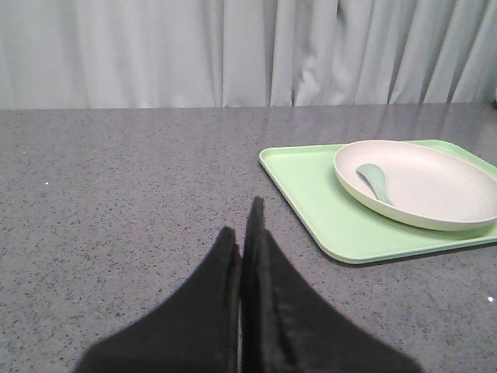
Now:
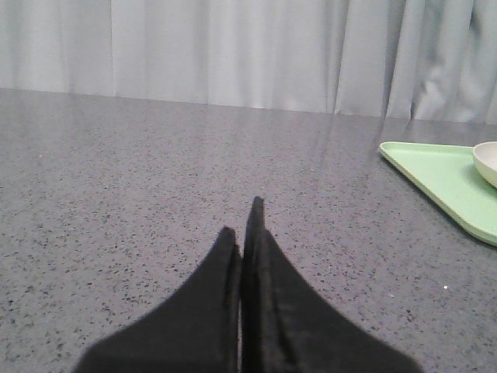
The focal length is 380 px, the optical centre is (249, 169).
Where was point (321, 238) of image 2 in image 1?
hidden
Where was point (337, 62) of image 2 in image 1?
[219, 57]
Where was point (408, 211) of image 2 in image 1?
[278, 233]
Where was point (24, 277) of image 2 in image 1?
out of view
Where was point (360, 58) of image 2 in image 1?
[241, 53]
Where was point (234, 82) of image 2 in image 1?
[115, 83]
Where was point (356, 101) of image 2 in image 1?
[241, 93]
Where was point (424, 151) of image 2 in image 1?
[298, 152]
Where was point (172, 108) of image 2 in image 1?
[48, 119]
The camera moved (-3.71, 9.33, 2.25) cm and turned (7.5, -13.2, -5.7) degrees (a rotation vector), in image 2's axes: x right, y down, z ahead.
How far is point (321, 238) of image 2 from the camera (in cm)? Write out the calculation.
In image 1: hidden, so can't triangulate
Estimated depth ≈ 31.4 cm
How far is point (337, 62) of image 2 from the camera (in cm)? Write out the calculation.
In image 1: (219, 57)
Lens distortion: small
Without the rotation = (219, 57) rotated by (-7.5, 13.2, 5.7) degrees = (315, 110)
Shift in y = 110 - 62 = 48 px
Pixels from centre = 110 - 169 = -59 px
Depth = (focal length × move down - pixels from centre × move ahead) / shift = (380 × 9.33 - (-59) × 2.25) / 48 = (3545.4 - (-132.75)) / 48 = 3678.15 / 48 = 76.6 cm
